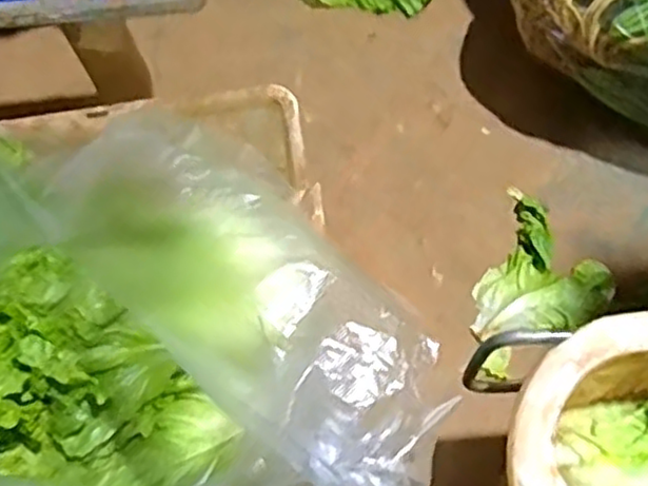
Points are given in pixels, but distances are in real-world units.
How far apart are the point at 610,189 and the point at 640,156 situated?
0.06 meters

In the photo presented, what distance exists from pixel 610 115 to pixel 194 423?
23.42 inches

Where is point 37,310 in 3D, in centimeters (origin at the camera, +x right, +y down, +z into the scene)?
(-19.1, 4.5, 51.4)

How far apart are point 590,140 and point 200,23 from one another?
19.32 inches

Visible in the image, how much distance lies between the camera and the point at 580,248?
30.81 inches

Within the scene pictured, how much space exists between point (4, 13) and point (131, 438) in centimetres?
33.8

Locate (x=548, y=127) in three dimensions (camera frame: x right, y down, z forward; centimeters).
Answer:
(26.7, -13.8, 84.7)

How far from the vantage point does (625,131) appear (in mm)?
833

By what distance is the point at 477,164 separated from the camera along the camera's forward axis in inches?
32.95

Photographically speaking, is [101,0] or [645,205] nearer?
[101,0]

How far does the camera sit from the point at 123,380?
0.53 m

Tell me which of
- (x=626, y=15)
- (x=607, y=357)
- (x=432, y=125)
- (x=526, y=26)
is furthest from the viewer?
(x=432, y=125)

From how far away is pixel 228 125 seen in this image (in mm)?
627

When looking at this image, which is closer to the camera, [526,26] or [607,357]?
[607,357]

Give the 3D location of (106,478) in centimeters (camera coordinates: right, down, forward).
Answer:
(-14.9, 16.2, 53.1)

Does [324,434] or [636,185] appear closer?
[324,434]

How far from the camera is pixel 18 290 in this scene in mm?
528

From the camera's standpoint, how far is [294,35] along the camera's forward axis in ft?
3.00

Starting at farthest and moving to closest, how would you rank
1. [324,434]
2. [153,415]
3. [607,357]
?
[153,415] → [607,357] → [324,434]

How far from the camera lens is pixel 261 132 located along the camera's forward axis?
0.64m

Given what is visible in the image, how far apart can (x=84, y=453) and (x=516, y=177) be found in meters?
0.53

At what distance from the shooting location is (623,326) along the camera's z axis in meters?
0.41

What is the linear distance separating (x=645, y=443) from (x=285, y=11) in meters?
0.66
